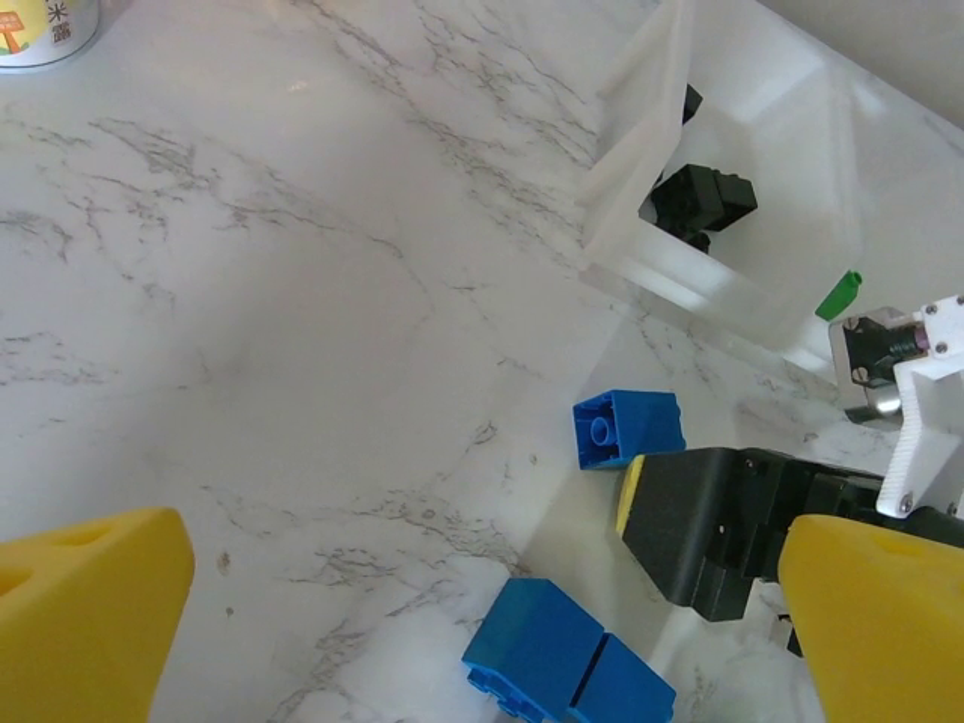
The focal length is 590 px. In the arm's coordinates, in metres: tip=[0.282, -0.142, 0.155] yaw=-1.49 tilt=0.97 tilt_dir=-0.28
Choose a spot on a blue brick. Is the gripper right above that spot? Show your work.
Blue brick: at (533, 646)
Where the gripper would land: (304, 561)
Error right in the picture ≈ 0.078 m
Error up in the picture ≈ -0.027 m
Picture right, in the arm's axes = (cos(yaw), sin(yaw)) = (cos(-1.49), sin(-1.49)) = (0.081, -0.997)
Picture up, in the arm's axes = (-sin(yaw), cos(yaw)) = (0.997, 0.081)
Move = error right × picture right + error up × picture up = 0.078 × (0.081, -0.997) + (-0.027) × (0.997, 0.081) = (-0.021, -0.080) m
New position = tip + move = (0.282, -0.142) + (-0.021, -0.080) = (0.261, -0.222) m
Distance to move = √((-0.021)² + (-0.080)²) = 0.083 m
Lined up (within 0.02 m)? 0.083 ≥ 0.02, so no
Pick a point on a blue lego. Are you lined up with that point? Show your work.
Blue lego: at (621, 425)
Where the gripper would land: (304, 561)
Error right in the picture ≈ 0.123 m
Error up in the picture ≈ 0.060 m
Picture right, in the arm's axes = (cos(yaw), sin(yaw)) = (cos(-1.49), sin(-1.49)) = (0.081, -0.997)
Picture up, in the arm's axes = (-sin(yaw), cos(yaw)) = (0.997, 0.081)
Move = error right × picture right + error up × picture up = 0.123 × (0.081, -0.997) + 0.060 × (0.997, 0.081) = (0.070, -0.118) m
New position = tip + move = (0.282, -0.142) + (0.070, -0.118) = (0.352, -0.260) m
Distance to move = √(0.070² + (-0.118)²) = 0.137 m
Lined up (within 0.02 m)? 0.137 ≥ 0.02, so no
